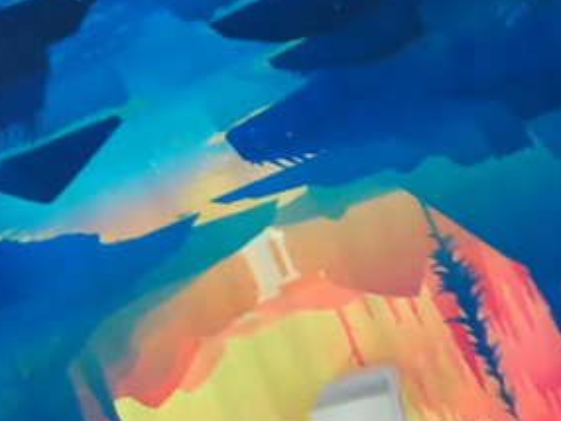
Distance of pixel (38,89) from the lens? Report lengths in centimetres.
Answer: 44.7
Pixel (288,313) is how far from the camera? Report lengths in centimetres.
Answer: 43.3
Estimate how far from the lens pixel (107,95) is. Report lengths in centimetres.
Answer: 44.3
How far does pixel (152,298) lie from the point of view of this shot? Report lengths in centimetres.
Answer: 44.0
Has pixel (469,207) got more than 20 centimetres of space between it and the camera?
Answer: yes
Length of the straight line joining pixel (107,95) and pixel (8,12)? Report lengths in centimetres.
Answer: 6.1
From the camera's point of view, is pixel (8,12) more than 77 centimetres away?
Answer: no
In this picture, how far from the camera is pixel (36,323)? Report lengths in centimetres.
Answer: 44.6
